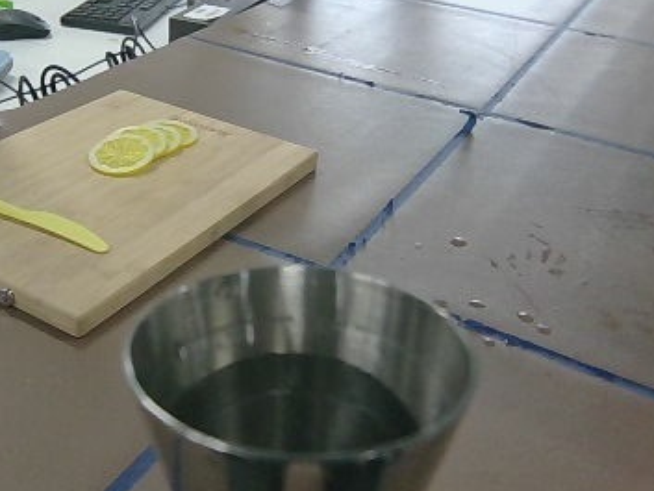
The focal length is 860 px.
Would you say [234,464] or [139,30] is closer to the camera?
[234,464]

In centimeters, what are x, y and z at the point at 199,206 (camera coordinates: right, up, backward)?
(-10.2, 3.1, -68.5)

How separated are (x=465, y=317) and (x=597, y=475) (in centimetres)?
14.8

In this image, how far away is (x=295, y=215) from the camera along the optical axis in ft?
2.39

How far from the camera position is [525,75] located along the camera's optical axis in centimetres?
109.5

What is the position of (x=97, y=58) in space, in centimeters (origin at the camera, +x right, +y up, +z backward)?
(-35.3, 28.8, -128.5)

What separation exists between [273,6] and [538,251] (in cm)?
68.6

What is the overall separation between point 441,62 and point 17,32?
0.68 metres

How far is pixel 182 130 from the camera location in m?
0.80

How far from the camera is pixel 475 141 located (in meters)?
0.90

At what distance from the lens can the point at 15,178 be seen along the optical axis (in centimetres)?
68.9

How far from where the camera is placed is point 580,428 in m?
0.55

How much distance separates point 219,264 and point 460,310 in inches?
7.02

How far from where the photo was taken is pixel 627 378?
0.59m

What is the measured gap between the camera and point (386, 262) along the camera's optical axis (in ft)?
2.24

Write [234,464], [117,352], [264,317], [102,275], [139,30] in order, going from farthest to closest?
[139,30] > [102,275] > [117,352] > [264,317] > [234,464]

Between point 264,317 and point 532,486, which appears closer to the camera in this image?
point 264,317

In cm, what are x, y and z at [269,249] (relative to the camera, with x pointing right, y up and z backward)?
(-4.5, -0.3, -67.8)

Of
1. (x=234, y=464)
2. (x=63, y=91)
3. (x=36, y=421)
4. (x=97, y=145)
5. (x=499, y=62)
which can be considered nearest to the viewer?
(x=234, y=464)

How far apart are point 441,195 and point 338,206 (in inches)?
3.98

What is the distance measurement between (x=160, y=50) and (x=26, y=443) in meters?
0.67

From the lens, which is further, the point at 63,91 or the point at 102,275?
the point at 63,91

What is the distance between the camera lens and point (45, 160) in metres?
0.72
